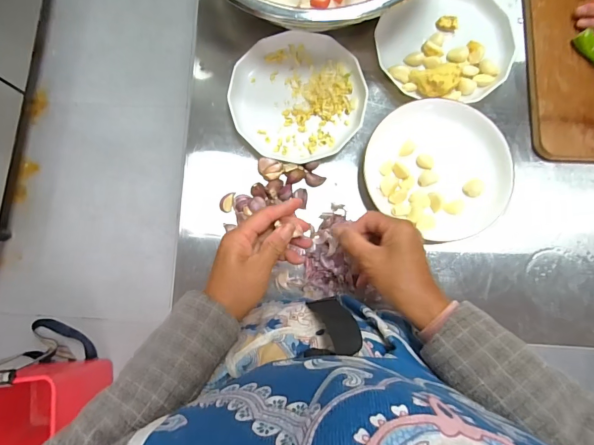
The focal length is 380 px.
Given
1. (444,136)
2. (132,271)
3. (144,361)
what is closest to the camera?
(144,361)

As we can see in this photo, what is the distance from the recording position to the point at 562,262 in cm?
56.5

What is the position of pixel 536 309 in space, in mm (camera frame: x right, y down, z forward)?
(330, 118, 566)

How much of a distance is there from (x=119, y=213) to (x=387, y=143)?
1091 millimetres

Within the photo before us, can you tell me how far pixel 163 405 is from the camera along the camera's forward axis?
0.312m

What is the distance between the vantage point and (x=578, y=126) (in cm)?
56.9

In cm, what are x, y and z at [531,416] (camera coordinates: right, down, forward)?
(17.2, 14.3, 30.7)

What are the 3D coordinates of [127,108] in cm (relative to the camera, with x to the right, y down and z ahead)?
(-63.0, -42.4, 133.9)

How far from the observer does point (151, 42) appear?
1.319 metres

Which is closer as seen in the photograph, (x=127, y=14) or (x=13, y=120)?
(x=13, y=120)

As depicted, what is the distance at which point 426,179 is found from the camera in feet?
1.832

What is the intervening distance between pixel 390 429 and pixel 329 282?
0.370 meters

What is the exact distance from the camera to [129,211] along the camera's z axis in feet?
4.366

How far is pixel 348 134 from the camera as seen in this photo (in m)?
0.570

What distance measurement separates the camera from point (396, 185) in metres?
0.556

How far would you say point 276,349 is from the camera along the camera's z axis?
355 millimetres

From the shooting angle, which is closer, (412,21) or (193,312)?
(193,312)

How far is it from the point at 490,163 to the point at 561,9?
0.275 meters

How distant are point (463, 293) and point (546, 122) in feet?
0.911

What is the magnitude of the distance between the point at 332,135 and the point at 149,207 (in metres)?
0.972

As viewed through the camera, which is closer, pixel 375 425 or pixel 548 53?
pixel 375 425

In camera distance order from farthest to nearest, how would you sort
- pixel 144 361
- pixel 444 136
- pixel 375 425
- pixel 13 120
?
pixel 13 120
pixel 444 136
pixel 144 361
pixel 375 425

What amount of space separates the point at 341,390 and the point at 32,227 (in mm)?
1459
